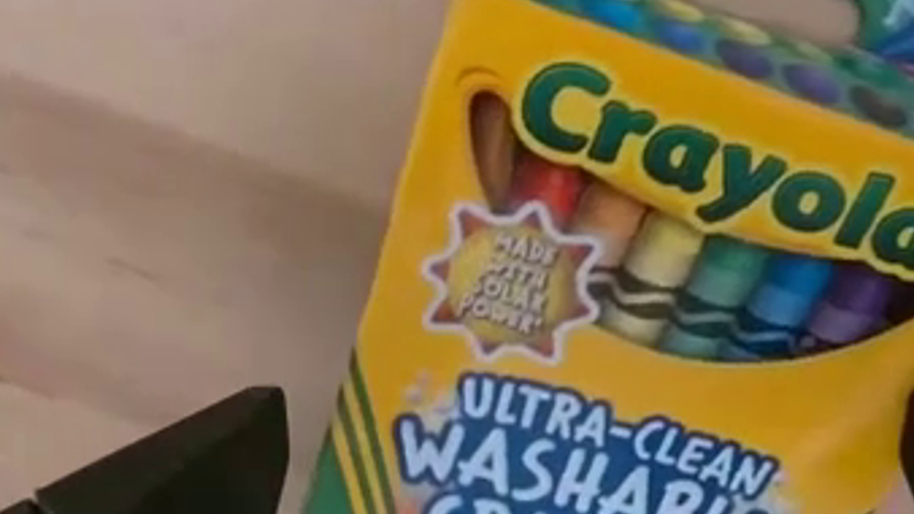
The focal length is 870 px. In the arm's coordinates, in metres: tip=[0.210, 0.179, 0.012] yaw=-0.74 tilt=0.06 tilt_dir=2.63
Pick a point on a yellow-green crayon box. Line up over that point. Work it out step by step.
Yellow-green crayon box: pixel (680, 293)
Spot straight below the gripper: (625, 414)
Gap right in the picture ≈ 0.006 m
Gap up in the picture ≈ 0.019 m
Picture right, in the arm's axes = (cos(yaw), sin(yaw)) = (cos(-0.74), sin(-0.74)) = (0.738, -0.674)
Picture up, in the arm's axes = (-sin(yaw), cos(yaw)) = (0.674, 0.738)
Move = gap right · picture right + gap up · picture up = 0.006 · (0.738, -0.674) + 0.019 · (0.674, 0.738) = (0.017, 0.010) m
Target = tip + move = (0.210, 0.179) + (0.017, 0.010) = (0.227, 0.189) m
Length of the move = √(0.017² + 0.010²) = 0.01972 m
Lined up already (within 0.02 m)? 0.01972 < 0.02, so yes
